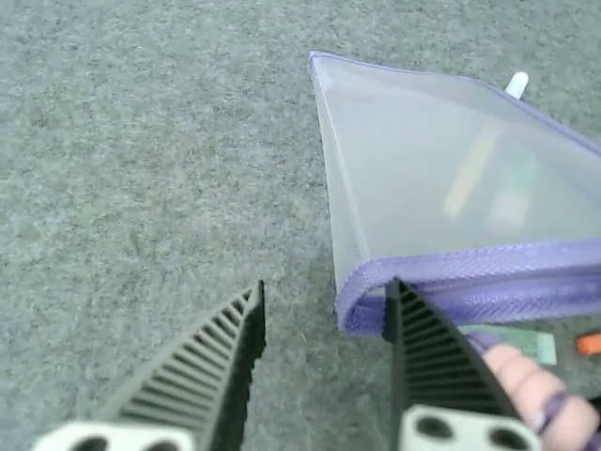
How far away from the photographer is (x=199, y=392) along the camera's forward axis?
0.085m

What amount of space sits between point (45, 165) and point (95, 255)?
7.0 cm

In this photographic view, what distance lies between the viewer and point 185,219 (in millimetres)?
254

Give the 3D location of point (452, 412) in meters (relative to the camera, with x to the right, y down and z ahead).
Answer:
(0.027, 0.033, 0.076)

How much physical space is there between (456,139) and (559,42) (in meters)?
0.166

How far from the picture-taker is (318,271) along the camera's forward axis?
0.810 feet

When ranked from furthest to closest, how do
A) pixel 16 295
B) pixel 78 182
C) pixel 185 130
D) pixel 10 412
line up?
pixel 185 130 → pixel 78 182 → pixel 16 295 → pixel 10 412

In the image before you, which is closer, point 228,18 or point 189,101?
point 189,101

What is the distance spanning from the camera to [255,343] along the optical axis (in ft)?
0.371

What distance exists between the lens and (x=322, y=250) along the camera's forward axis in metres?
0.253

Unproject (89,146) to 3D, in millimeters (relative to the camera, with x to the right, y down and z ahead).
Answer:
(-133, -50, 269)

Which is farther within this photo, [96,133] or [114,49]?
[114,49]

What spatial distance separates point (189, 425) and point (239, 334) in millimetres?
26

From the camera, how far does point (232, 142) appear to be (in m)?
0.280

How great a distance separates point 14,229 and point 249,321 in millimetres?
202

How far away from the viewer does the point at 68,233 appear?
0.800 feet

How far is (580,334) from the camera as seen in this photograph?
0.243 meters

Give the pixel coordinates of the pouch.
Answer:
(441, 179)
